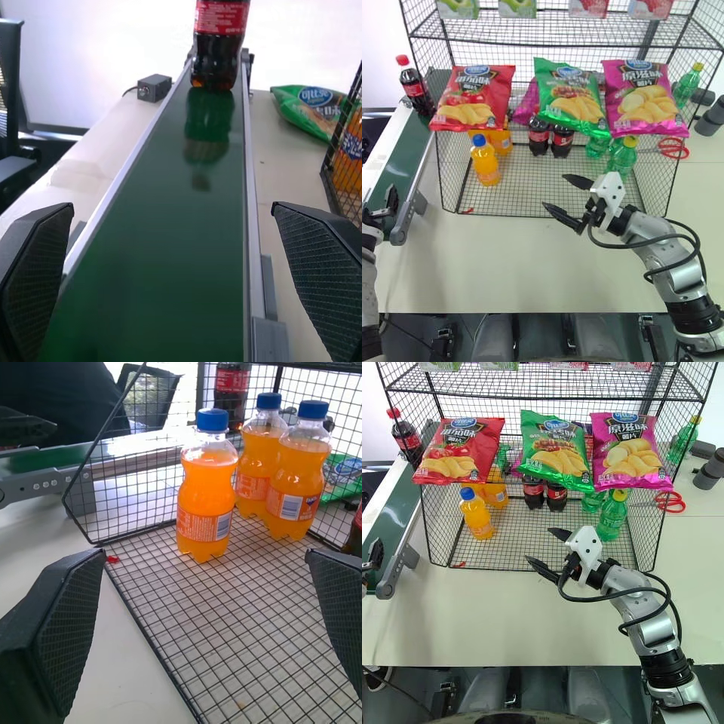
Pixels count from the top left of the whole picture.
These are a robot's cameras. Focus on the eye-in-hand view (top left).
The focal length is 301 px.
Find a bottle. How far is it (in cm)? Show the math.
Position in the image: (218, 45)
Edge pixels: (195, 42), (241, 46)
Span in pixels = sqrt((241 - 195)^2 + (46 - 42)^2) = 46 px
True span ≈ 5.3 cm
Depth = focal length * true span / span in pixels = 301 * 5.3 / 46 = 34.7 cm
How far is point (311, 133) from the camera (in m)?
0.438
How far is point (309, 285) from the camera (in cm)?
8.1
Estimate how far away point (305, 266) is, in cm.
8.3
